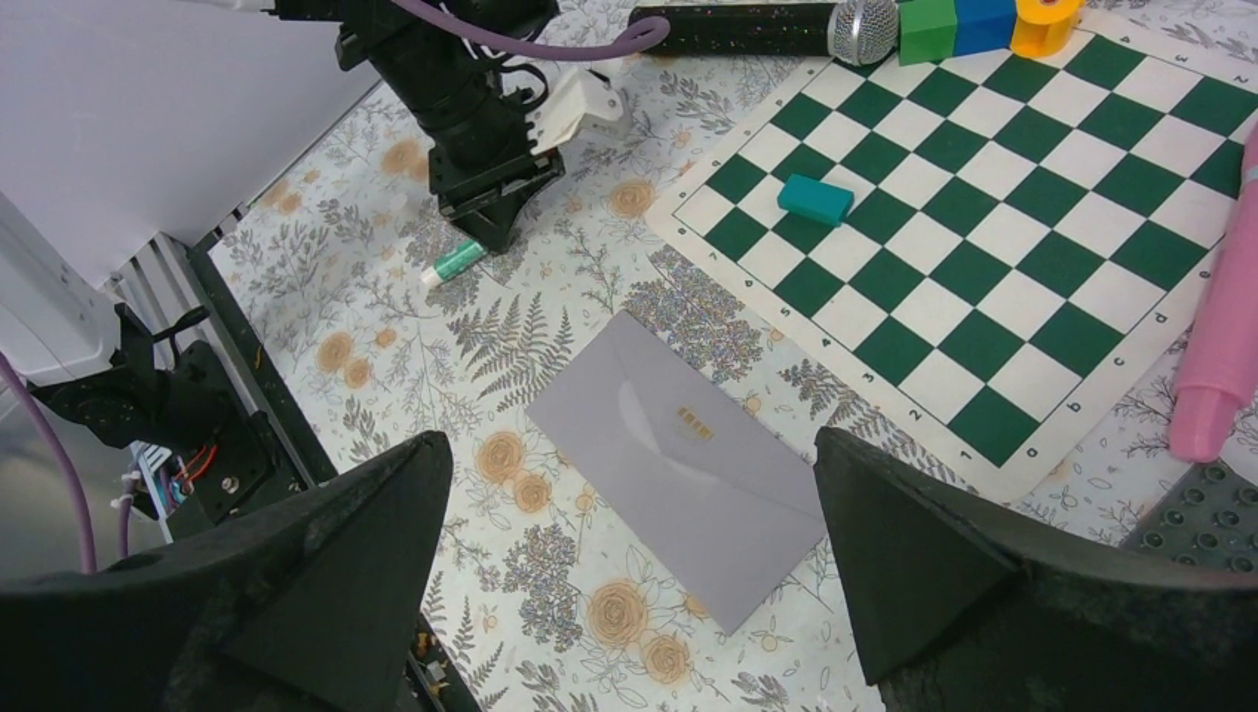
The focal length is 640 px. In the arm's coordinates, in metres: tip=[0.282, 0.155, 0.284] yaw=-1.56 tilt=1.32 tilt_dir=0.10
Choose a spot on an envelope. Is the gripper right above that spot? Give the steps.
Envelope: at (709, 488)
Where the gripper would land: (785, 576)
Gap right in the picture ≈ -0.044 m
Gap up in the picture ≈ 0.056 m
Picture right, in the arm's axes = (cos(yaw), sin(yaw)) = (cos(-1.56), sin(-1.56)) = (0.011, -1.000)
Picture up, in the arm's axes = (-sin(yaw), cos(yaw)) = (1.000, 0.011)
Move = gap right * picture right + gap up * picture up = -0.044 * (0.011, -1.000) + 0.056 * (1.000, 0.011) = (0.056, 0.045) m
New position = tip + move = (0.282, 0.155) + (0.056, 0.045) = (0.338, 0.200) m
Distance to move = sqrt(0.056^2 + 0.045^2) = 0.072 m
Lined up (within 0.02 m)? 0.072 >= 0.02, so no
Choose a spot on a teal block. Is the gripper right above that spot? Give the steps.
Teal block: at (810, 199)
Where the gripper would land: (785, 576)
Gap right in the picture ≈ 0.045 m
Gap up in the picture ≈ 0.259 m
Picture right, in the arm's axes = (cos(yaw), sin(yaw)) = (cos(-1.56), sin(-1.56)) = (0.011, -1.000)
Picture up, in the arm's axes = (-sin(yaw), cos(yaw)) = (1.000, 0.011)
Move = gap right * picture right + gap up * picture up = 0.045 * (0.011, -1.000) + 0.259 * (1.000, 0.011) = (0.259, -0.042) m
New position = tip + move = (0.282, 0.155) + (0.259, -0.042) = (0.541, 0.113) m
Distance to move = sqrt(0.259^2 + (-0.042)^2) = 0.262 m
Lined up (within 0.02 m)? 0.262 >= 0.02, so no
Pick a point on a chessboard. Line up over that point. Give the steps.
Chessboard: at (993, 297)
Where the gripper would land: (785, 576)
Gap right in the picture ≈ 0.148 m
Gap up in the picture ≈ 0.165 m
Picture right, in the arm's axes = (cos(yaw), sin(yaw)) = (cos(-1.56), sin(-1.56)) = (0.011, -1.000)
Picture up, in the arm's axes = (-sin(yaw), cos(yaw)) = (1.000, 0.011)
Move = gap right * picture right + gap up * picture up = 0.148 * (0.011, -1.000) + 0.165 * (1.000, 0.011) = (0.167, -0.146) m
New position = tip + move = (0.282, 0.155) + (0.167, -0.146) = (0.449, 0.009) m
Distance to move = sqrt(0.167^2 + (-0.146)^2) = 0.222 m
Lined up already (within 0.02 m)? 0.222 >= 0.02, so no
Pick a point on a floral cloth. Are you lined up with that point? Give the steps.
Floral cloth: at (574, 629)
Where the gripper would land: (785, 576)
Gap right in the picture ≈ -0.138 m
Gap up in the picture ≈ -0.029 m
Picture right, in the arm's axes = (cos(yaw), sin(yaw)) = (cos(-1.56), sin(-1.56)) = (0.011, -1.000)
Picture up, in the arm's axes = (-sin(yaw), cos(yaw)) = (1.000, 0.011)
Move = gap right * picture right + gap up * picture up = -0.138 * (0.011, -1.000) + (-0.029) * (1.000, 0.011) = (-0.031, 0.138) m
New position = tip + move = (0.282, 0.155) + (-0.031, 0.138) = (0.251, 0.293) m
Distance to move = sqrt((-0.031)^2 + 0.138^2) = 0.141 m
Lined up (within 0.02 m)? 0.141 >= 0.02, so no
